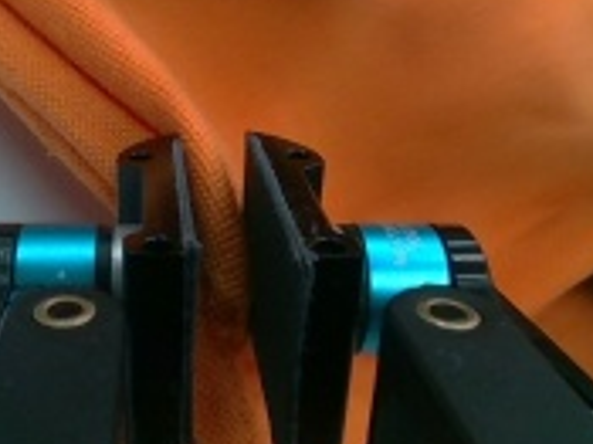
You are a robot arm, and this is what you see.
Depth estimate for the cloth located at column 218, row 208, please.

Approximately 104 millimetres.

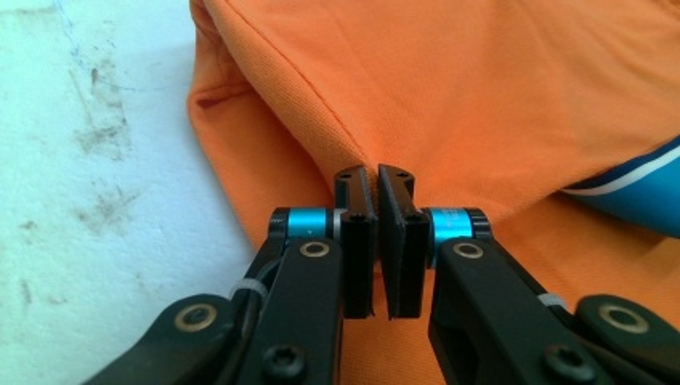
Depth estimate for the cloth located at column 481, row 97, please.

Approximately 179 millimetres.

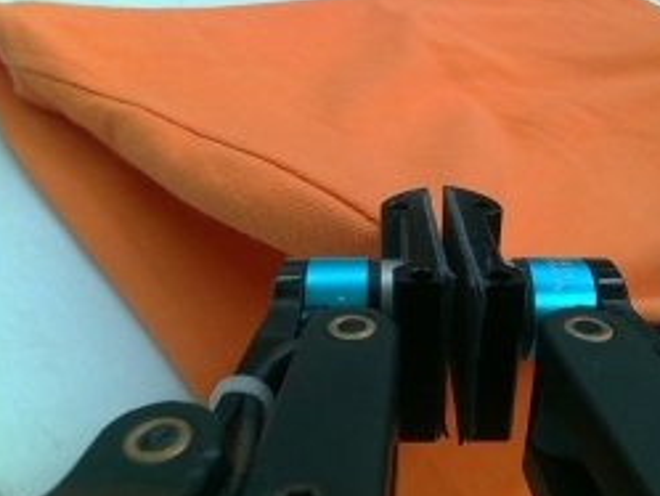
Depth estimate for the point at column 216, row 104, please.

Approximately 238 millimetres.

